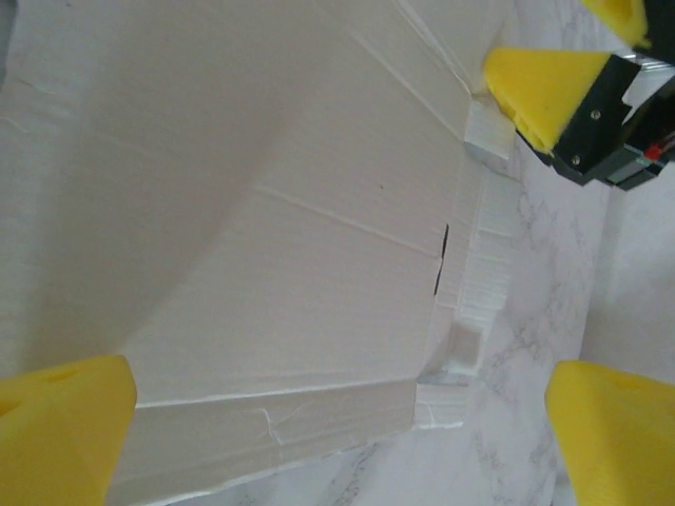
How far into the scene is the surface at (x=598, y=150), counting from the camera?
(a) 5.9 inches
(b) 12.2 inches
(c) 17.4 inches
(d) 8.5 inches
(d) 8.5 inches
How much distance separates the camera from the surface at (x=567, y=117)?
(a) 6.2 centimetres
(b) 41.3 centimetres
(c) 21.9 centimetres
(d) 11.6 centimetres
(c) 21.9 centimetres
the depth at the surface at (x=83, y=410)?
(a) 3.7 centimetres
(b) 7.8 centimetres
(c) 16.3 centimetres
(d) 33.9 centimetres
(b) 7.8 centimetres
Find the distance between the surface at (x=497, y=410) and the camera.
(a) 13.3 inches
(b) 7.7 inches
(a) 13.3 inches
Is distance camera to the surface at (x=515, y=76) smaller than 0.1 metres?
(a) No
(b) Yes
(a) No
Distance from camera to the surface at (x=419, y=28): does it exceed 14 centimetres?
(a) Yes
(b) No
(a) Yes
